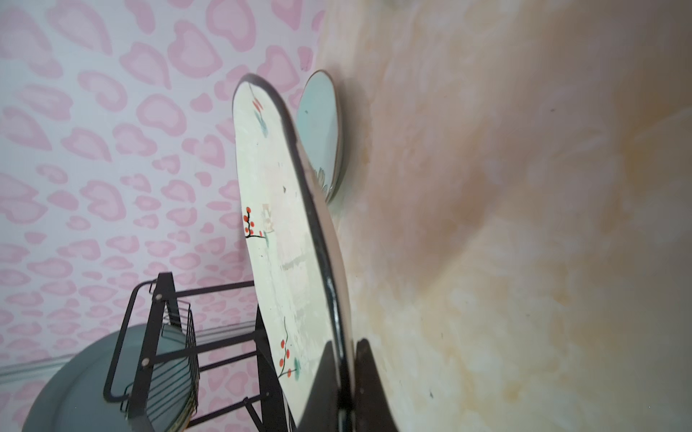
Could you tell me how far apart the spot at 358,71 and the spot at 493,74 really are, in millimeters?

~180 mm

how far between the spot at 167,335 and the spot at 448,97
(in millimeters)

~502 mm

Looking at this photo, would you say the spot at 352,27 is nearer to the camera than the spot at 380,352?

no

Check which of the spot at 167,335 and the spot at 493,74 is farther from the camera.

the spot at 167,335

